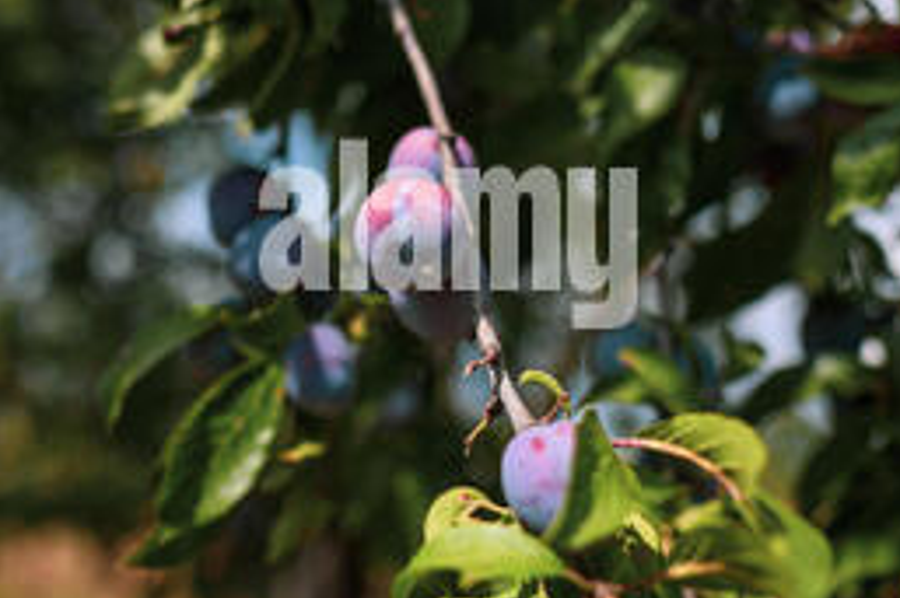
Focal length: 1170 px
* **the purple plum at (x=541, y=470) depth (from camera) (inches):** 16.3
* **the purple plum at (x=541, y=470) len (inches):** 1.5
